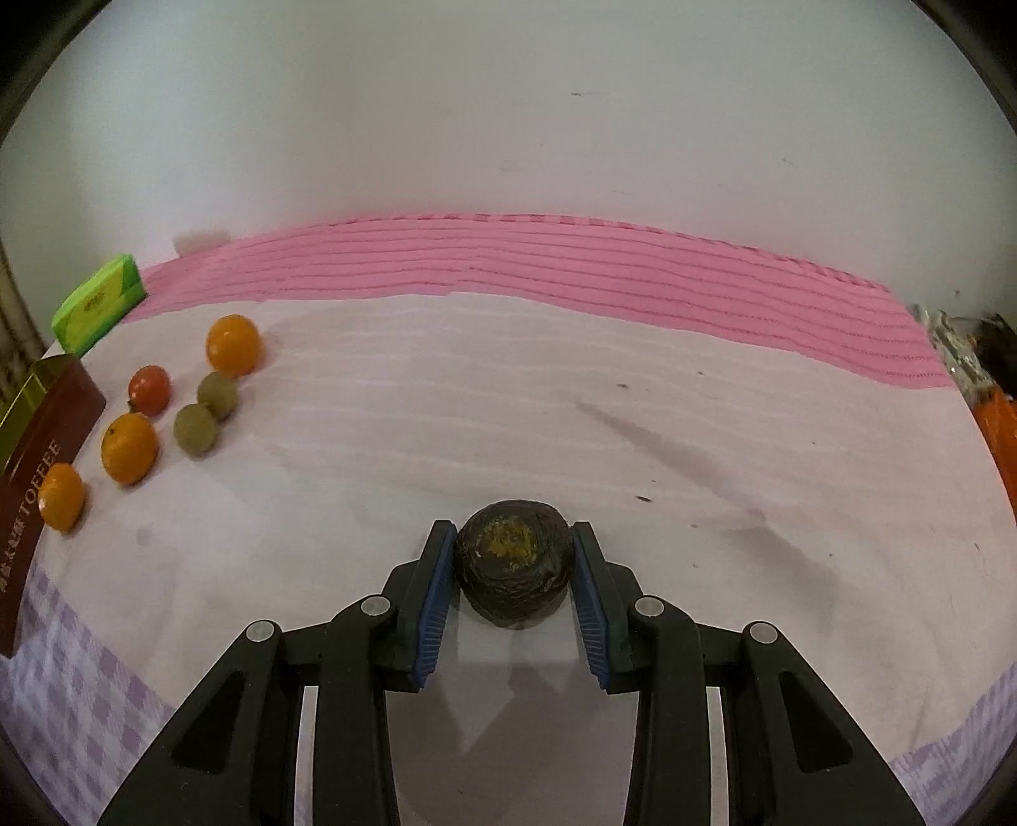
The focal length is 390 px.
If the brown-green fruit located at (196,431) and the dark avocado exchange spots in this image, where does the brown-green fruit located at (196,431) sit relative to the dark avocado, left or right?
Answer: Right.
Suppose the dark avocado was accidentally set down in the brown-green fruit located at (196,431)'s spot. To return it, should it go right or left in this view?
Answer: Right.
